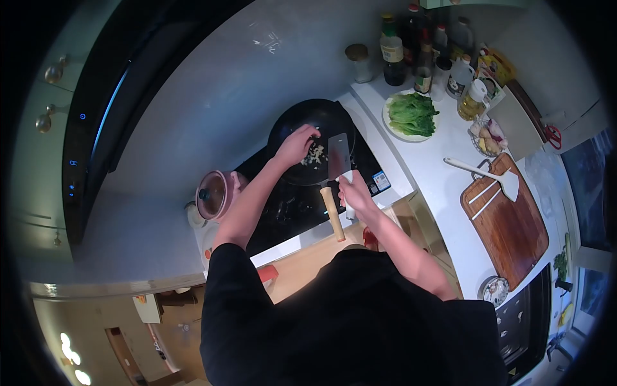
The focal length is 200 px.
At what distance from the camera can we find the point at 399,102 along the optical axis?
0.56m

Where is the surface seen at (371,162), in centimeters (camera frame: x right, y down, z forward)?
(22.0, -14.5, 71.8)

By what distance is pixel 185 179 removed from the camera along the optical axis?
2.795 feet

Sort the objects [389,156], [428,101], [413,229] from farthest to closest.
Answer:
[413,229] → [389,156] → [428,101]

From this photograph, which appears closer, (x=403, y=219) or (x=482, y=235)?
(x=482, y=235)

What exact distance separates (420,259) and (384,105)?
518mm

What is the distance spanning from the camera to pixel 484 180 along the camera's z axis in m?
0.46

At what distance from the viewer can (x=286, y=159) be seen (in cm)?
49.4

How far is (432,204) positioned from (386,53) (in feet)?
1.69

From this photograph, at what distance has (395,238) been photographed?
384 millimetres

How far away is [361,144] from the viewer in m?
0.74

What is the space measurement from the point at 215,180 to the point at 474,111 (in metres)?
0.98

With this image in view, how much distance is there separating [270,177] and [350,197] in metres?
0.20

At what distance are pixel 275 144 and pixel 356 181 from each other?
365 millimetres

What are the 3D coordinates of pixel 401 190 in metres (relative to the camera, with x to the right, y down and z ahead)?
(0.318, -0.039, 0.666)

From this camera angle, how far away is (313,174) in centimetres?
69.8

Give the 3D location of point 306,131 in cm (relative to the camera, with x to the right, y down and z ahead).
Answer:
(-1.6, -18.6, 51.3)

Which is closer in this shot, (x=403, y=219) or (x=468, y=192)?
(x=468, y=192)

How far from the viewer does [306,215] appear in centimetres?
78.4

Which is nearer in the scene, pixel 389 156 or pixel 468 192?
pixel 468 192

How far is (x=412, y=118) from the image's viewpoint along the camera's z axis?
1.787 feet

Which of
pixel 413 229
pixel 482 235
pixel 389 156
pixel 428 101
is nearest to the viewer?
pixel 482 235

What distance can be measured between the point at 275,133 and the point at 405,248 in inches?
22.81
